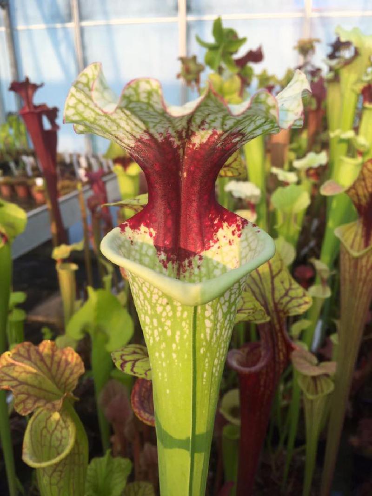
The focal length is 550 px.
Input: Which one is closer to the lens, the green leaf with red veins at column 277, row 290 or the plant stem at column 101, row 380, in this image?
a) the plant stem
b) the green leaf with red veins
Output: b
